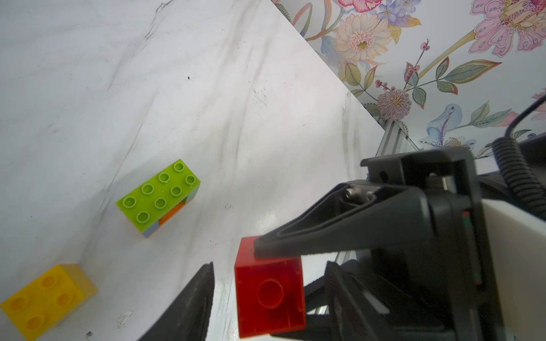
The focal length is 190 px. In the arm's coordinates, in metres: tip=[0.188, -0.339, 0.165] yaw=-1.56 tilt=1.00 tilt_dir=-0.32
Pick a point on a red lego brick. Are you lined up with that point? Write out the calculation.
Red lego brick: pixel (270, 298)
Where the gripper would land if it went straight down: (270, 274)
Offset right in the picture ≈ -0.004 m
Offset up in the picture ≈ -0.009 m
Picture right, in the arm's axes = (cos(yaw), sin(yaw)) = (cos(-1.56), sin(-1.56)) = (0.011, -1.000)
Picture up, in the arm's axes = (-sin(yaw), cos(yaw)) = (1.000, 0.011)
Move = offset right × picture right + offset up × picture up = -0.004 × (0.011, -1.000) + (-0.009) × (1.000, 0.011) = (-0.009, 0.004) m
New position = tip + move = (0.188, -0.339) + (-0.009, 0.004) = (0.179, -0.335) m
Distance to move = √((-0.009)² + 0.004²) = 0.010 m
Lined up (within 0.02 m)? 0.010 < 0.02, so yes
